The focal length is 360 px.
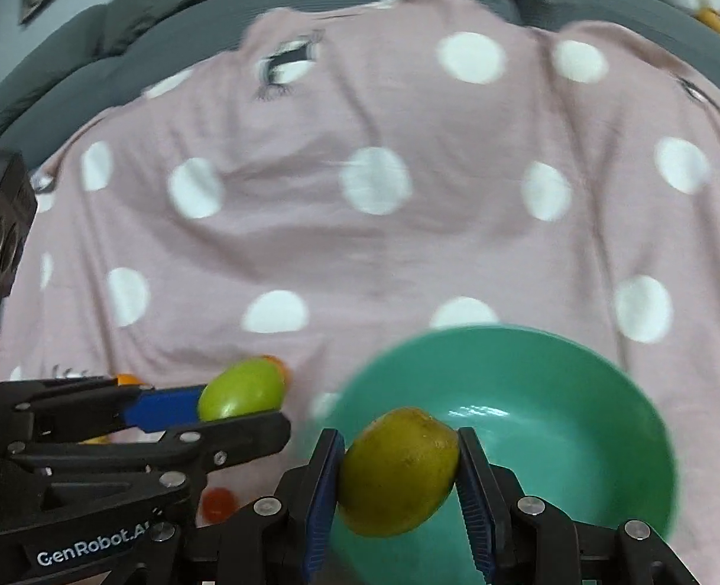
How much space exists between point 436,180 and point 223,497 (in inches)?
13.46

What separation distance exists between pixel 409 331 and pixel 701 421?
31.0cm

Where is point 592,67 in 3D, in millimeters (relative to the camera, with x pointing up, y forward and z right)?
(285, 308, 260)

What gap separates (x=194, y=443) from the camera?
0.098 meters

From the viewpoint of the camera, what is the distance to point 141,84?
1.521 feet

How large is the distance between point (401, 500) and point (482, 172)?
34.7 cm

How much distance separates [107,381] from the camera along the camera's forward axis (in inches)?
5.61

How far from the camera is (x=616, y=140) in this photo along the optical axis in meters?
0.310

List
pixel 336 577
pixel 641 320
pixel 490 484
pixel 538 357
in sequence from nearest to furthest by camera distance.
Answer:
pixel 490 484, pixel 336 577, pixel 538 357, pixel 641 320

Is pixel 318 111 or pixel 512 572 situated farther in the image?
pixel 318 111

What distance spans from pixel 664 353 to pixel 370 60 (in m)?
0.412

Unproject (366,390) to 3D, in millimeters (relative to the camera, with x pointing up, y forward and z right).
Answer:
(-60, 220, 3)

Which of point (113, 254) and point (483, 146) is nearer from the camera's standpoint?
point (483, 146)

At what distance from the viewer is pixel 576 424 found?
0.217 metres

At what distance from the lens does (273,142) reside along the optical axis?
34.7 cm

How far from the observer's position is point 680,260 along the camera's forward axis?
0.267 meters

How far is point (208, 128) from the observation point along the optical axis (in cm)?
35.3

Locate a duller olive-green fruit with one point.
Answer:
[398,471]
